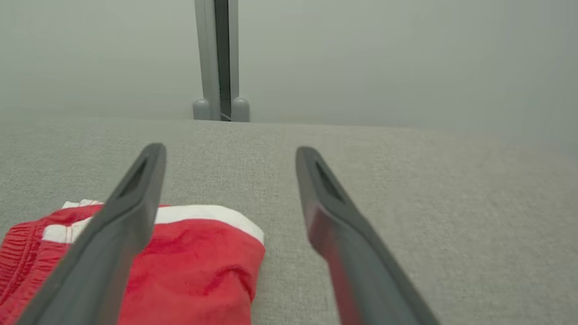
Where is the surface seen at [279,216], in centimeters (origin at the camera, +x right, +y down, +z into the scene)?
(-0.8, 4.2, 26.8)

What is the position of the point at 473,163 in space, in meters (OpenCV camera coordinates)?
(0.178, 0.000, 0.355)

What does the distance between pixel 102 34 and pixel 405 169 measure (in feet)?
1.935

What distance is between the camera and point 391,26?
2.001ft

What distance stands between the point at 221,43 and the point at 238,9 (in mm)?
77

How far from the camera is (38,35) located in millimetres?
574

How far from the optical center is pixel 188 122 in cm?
39.3

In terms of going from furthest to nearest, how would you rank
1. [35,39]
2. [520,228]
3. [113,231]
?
1. [35,39]
2. [520,228]
3. [113,231]

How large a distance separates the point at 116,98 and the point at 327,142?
1.724 feet

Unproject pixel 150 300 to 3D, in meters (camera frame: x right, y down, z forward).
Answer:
(-0.068, 0.068, 0.159)

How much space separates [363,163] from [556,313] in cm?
17.0

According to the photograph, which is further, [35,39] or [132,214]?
[35,39]

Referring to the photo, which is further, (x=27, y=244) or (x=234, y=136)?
(x=234, y=136)

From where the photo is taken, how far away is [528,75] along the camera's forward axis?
67.2 cm

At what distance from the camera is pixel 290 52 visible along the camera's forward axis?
2.083 ft

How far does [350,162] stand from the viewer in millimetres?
339

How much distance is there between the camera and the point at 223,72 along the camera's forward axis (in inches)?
26.41

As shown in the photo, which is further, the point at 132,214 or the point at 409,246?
the point at 409,246

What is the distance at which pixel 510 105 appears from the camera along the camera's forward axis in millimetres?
710

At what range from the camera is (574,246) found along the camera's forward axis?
0.919 ft

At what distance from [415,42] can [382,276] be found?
25.33 inches

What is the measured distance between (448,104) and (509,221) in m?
0.469

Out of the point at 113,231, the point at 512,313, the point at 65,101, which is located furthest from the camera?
the point at 65,101
